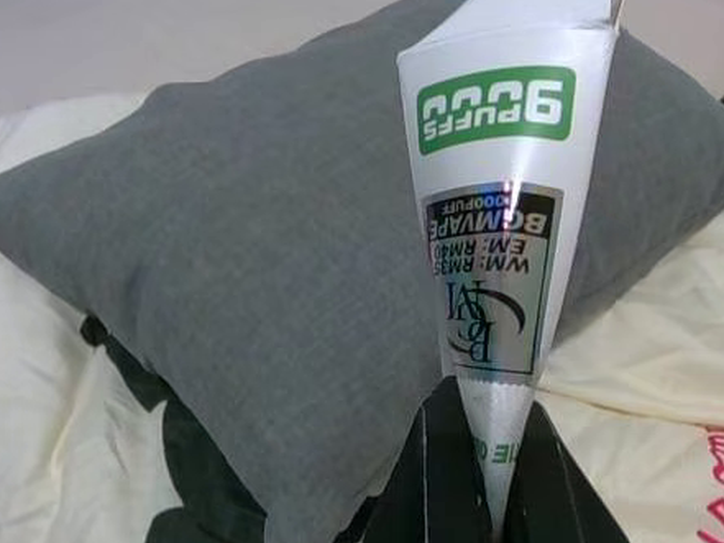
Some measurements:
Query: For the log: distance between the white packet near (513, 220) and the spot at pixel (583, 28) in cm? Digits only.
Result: 2.4
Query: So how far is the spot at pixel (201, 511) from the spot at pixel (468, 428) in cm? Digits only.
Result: 26.1
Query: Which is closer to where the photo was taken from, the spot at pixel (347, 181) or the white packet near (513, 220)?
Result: white packet near (513, 220)
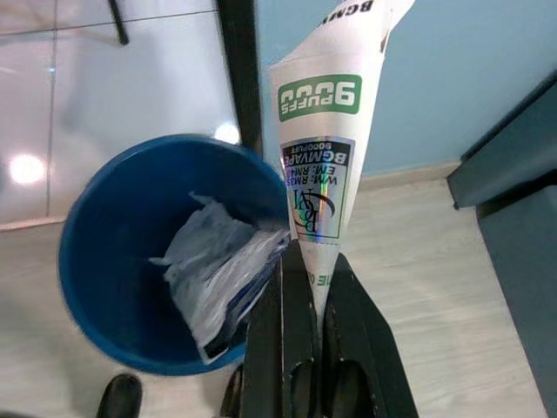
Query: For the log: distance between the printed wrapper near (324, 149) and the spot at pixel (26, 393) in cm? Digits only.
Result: 79.3
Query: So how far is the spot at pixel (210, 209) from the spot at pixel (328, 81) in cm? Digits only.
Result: 55.7
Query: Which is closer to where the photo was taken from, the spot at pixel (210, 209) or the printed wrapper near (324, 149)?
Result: printed wrapper near (324, 149)
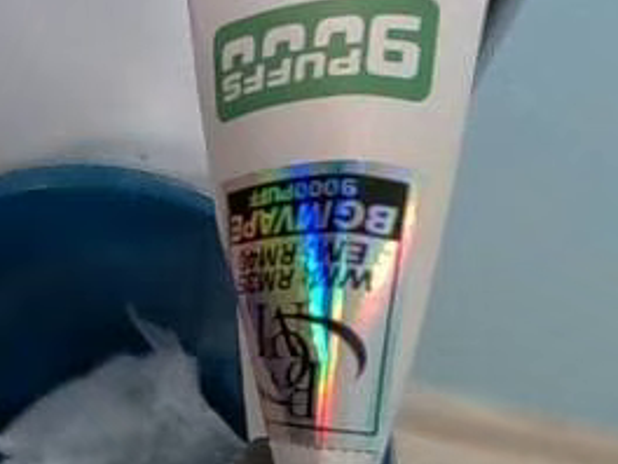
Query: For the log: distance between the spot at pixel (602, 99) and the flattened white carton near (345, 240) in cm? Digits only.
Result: 29.1
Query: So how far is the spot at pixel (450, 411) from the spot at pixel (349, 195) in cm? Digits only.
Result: 65.5
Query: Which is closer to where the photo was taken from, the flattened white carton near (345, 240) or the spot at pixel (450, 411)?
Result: flattened white carton near (345, 240)
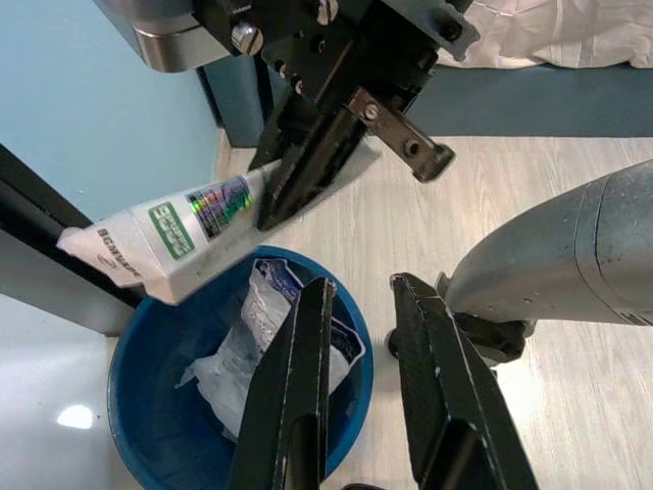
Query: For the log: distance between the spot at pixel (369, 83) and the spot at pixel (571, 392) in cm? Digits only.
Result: 72.7
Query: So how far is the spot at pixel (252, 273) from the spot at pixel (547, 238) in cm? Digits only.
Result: 34.4
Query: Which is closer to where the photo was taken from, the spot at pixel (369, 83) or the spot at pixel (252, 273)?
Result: spot at pixel (369, 83)
